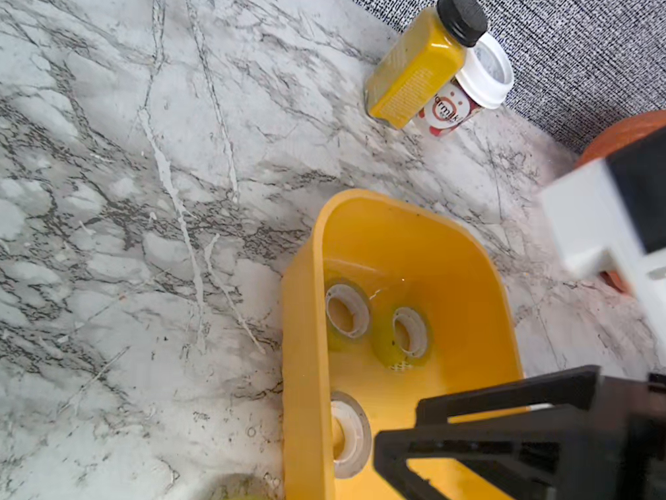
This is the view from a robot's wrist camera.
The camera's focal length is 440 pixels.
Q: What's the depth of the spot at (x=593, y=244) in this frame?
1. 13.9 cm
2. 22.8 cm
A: 1
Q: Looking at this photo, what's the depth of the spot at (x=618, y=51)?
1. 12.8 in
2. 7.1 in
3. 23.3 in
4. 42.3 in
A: 3
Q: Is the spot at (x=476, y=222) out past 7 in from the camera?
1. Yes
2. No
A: 1
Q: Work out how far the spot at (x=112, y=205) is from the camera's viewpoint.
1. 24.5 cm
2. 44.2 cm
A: 1
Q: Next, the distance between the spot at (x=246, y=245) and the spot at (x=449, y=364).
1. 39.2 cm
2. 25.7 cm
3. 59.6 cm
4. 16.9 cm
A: 4
